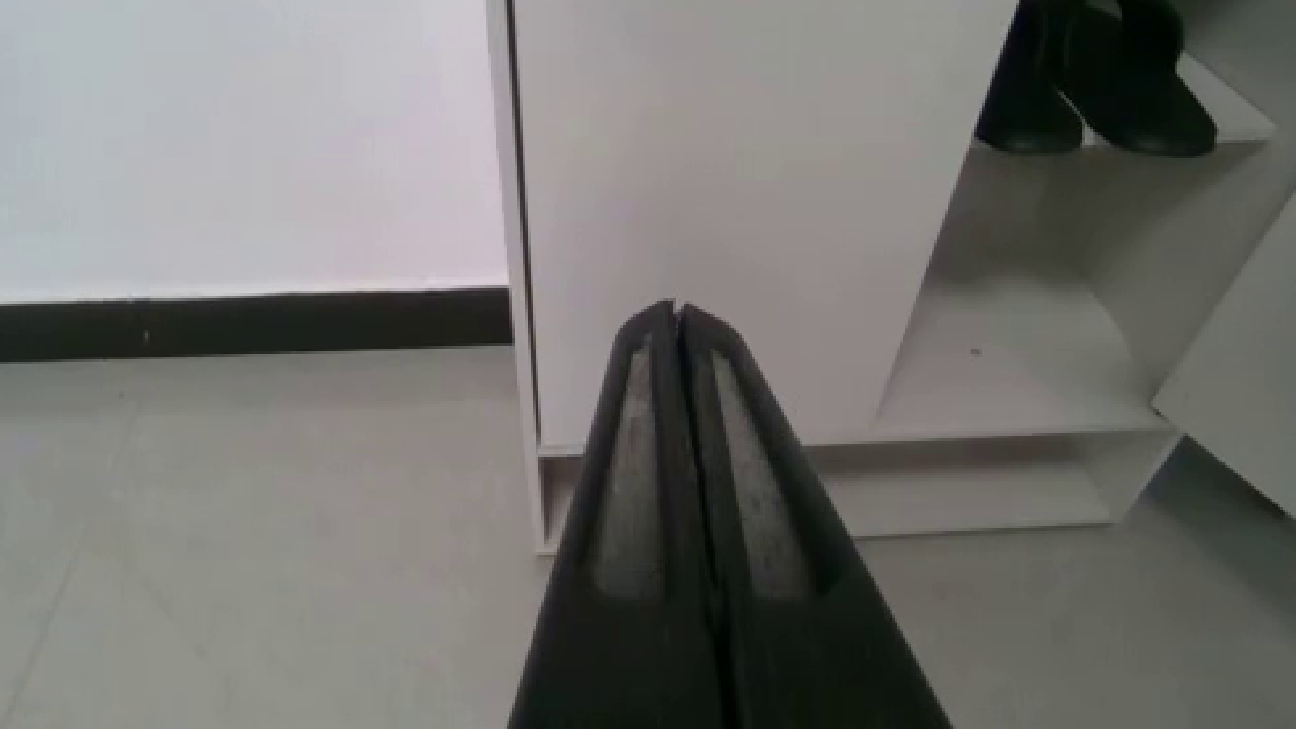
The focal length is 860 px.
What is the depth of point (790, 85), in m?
0.474
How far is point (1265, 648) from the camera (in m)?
0.735
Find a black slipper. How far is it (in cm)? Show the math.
Position in the image: (1112, 51)
Opposite edges: (1062, 94), (1178, 56)
Size in pixels = sqrt((1178 - 1062)**2 + (94 - 56)**2) = 122 px
True size ~ 9.0 cm
Depth = focal length * true size / size in pixels = 860 * 9.0 / 122 = 63.4 cm
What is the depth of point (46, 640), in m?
0.705
